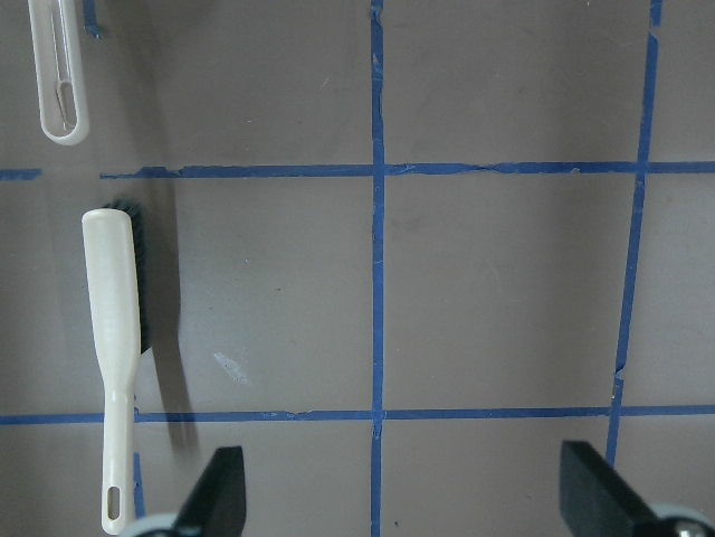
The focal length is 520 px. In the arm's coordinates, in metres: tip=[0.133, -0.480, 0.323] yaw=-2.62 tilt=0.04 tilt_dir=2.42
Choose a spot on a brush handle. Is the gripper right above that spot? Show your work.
Brush handle: pixel (117, 464)
Going straight down, the gripper lands at: (369, 279)
Gap right in the image ~ -0.219 m
Gap up in the image ~ -0.143 m
Image right, in the arm's axes = (cos(yaw), sin(yaw)) = (cos(-2.62), sin(-2.62)) = (-0.867, -0.498)
Image up, in the arm's axes = (-sin(yaw), cos(yaw)) = (0.498, -0.867)
Move = gap right * image right + gap up * image up = -0.219 * (-0.867, -0.498) + (-0.143) * (0.498, -0.867) = (0.119, 0.233) m
Goal = tip + move = (0.133, -0.480) + (0.119, 0.233) = (0.252, -0.247) m
Distance to move = sqrt(0.119**2 + 0.233**2) = 0.262 m
Lined up (within 0.02 m)? 0.262 >= 0.02, so no
